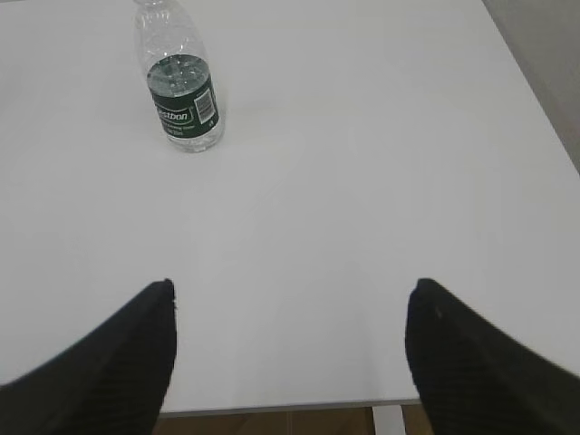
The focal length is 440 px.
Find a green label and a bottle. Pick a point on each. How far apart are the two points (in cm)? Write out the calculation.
Green label: at (188, 115), depth ≈ 41.7 cm
Bottle: at (172, 54), depth ≈ 37.8 cm
Difference across the image ≈ 4.4 cm
Depth difference = 41.7 − 37.8 = 3.9 cm
Distance = √(difference across the image² + depth difference²) = √(4.4² + 3.9²) = 5.9 cm
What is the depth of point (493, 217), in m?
0.397
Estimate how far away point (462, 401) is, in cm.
8.6
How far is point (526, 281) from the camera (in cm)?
36.0
